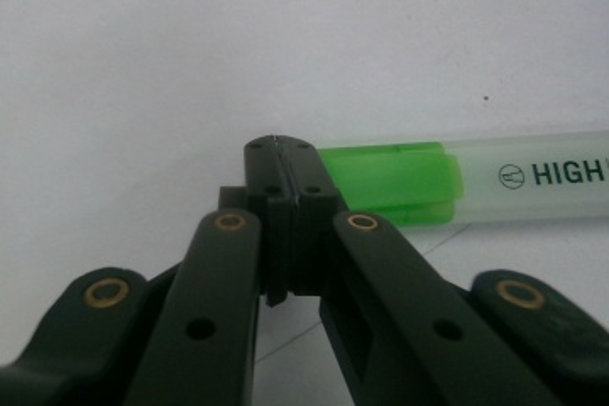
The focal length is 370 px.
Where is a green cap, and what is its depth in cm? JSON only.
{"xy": [398, 181], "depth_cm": 10.2}
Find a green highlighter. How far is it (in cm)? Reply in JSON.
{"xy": [518, 178], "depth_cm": 10.6}
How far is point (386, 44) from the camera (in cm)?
12.1
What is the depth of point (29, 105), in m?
0.116
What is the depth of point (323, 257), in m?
0.082
